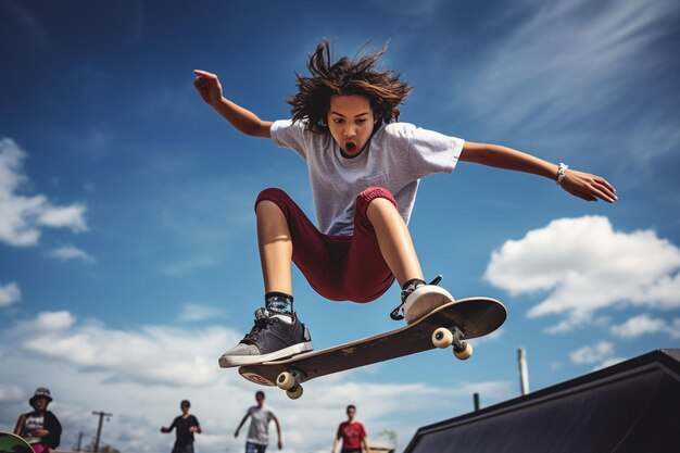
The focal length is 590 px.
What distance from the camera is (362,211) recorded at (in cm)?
312

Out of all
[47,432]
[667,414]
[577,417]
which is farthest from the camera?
[47,432]

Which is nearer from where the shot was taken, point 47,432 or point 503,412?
point 503,412

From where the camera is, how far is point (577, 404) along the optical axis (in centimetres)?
300

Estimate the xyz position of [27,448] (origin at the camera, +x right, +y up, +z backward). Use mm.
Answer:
(-2539, -1802, -4785)

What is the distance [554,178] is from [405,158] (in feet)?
2.79

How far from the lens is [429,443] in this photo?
5.18 meters

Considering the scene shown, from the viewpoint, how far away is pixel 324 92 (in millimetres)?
3609

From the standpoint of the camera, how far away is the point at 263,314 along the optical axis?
3207 mm

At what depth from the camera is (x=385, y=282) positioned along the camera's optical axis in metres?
3.59

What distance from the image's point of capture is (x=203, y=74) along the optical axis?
3840mm

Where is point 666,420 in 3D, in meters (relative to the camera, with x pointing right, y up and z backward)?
(1.25, -0.74, -2.25)

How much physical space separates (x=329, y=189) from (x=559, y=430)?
186cm

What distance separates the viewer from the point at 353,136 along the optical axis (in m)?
3.45

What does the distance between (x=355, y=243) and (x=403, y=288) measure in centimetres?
42

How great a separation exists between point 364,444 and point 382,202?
8596 mm

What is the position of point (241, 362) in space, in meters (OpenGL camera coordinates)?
(-0.50, -0.69, -2.98)

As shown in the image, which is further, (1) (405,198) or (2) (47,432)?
(2) (47,432)

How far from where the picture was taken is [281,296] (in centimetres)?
327

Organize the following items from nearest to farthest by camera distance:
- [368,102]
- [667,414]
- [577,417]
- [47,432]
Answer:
[667,414]
[577,417]
[368,102]
[47,432]

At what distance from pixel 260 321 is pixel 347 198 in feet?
3.09

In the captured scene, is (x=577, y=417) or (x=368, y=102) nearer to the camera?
(x=577, y=417)

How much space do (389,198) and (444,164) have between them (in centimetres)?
48
